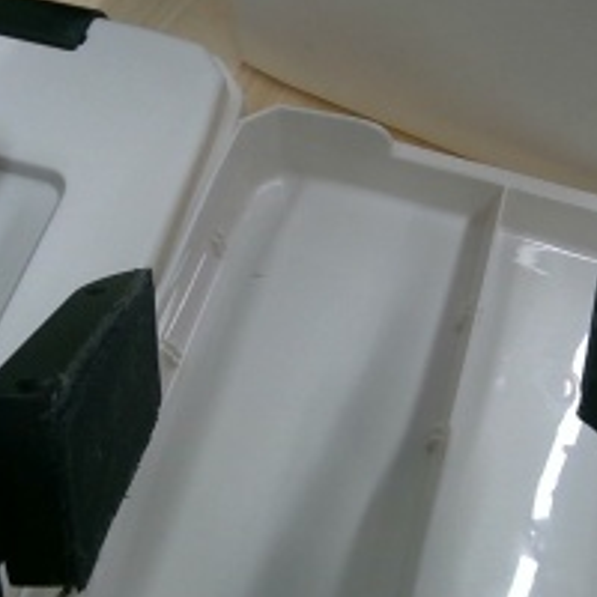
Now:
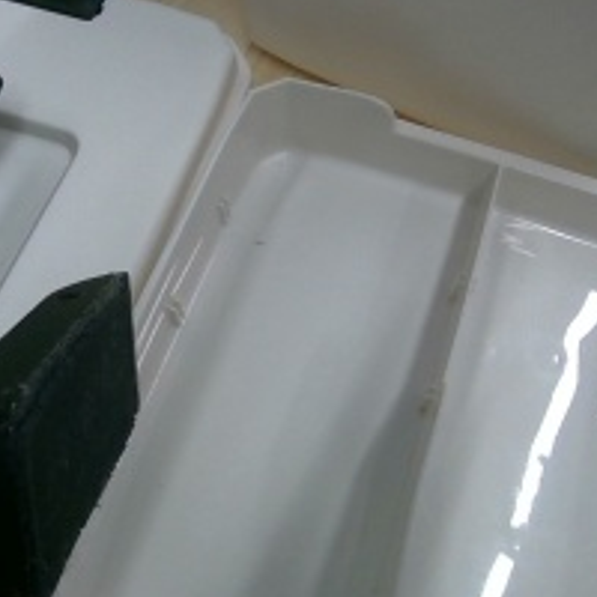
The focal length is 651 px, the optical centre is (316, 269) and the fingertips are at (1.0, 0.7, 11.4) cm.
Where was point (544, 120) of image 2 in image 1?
[550, 139]
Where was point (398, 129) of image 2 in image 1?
[397, 153]
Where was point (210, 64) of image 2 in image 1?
[198, 92]
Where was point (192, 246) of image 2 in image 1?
[186, 284]
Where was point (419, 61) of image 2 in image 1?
[416, 80]
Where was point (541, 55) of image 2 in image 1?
[545, 74]
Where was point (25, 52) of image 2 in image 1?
[8, 88]
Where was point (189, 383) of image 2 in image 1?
[189, 424]
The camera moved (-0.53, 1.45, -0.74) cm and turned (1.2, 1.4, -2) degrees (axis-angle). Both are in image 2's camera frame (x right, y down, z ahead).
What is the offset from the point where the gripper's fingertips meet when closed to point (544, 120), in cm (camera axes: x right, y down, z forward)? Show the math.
Match in image 1: (550, 139)
Lens distortion: small
Corrected for the turn = (550, 139) rotated by (-1.2, -1.4, 2) degrees = (535, 162)
Parallax in y = 162 - 120 = 42 px
Pixels from centre = 162 - 269 = -107 px
Depth = (focal length · move down - pixels from centre · move ahead) / parallax = (651 · 1.45 - (-107) · (-0.74)) / 42 = (943.95 - 79.18) / 42 = 864.77 / 42 = 20.6 cm
Right of the camera = (x - centre x) · depth / focal length = (544 - 316) · 20.6 / 651 = 7.2 cm
Down from the camera = (y - centre y) · depth / focal length = (120 - 269) · 20.6 / 651 = -4.7 cm
Offset = (right, down, depth) - fingertips = (7.2, -4.7, 20.6) - (1.0, 0.7, 11.4) = (6.2, -5.4, 9.2) cm
Between the fingers? no
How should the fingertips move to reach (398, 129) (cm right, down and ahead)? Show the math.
Match in image 1: (397, 153)
Lens distortion: small
Corrected for the turn = (397, 153) rotated by (-1.2, -1.4, 2) degrees = (384, 170)
Parallax in y = 170 - 129 = 41 px
Pixels from centre = 170 - 269 = -99 px
Depth = (focal length · move down - pixels from centre · move ahead) / parallax = (651 · 1.45 - (-99) · (-0.74)) / 41 = (943.95 - 73.26) / 41 = 870.69 / 41 = 21.2 cm
Right of the camera = (x - centre x) · depth / focal length = (398 - 316) · 21.2 / 651 = 2.7 cm
Down from the camera = (y - centre y) · depth / focal length = (129 - 269) · 21.2 / 651 = -4.6 cm
Offset = (right, down, depth) - fingertips = (2.7, -4.6, 21.2) - (1.0, 0.7, 11.4) = (1.7, -5.3, 9.8) cm
Between the fingers? no
